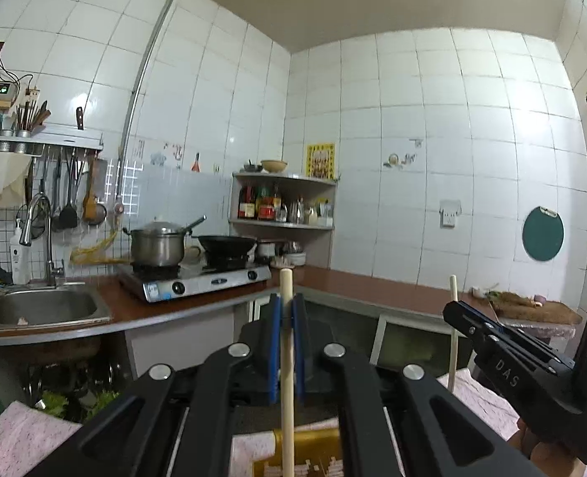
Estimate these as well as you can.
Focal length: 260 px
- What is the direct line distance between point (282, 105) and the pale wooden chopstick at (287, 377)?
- Looks like 2.34m.
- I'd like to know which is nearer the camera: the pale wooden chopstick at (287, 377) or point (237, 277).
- The pale wooden chopstick at (287, 377), by the look of it.
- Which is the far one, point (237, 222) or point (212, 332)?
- It would be point (237, 222).
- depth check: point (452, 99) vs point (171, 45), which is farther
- point (452, 99)
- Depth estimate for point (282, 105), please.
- Around 2.08m.
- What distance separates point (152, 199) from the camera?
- Close to 1.26m.
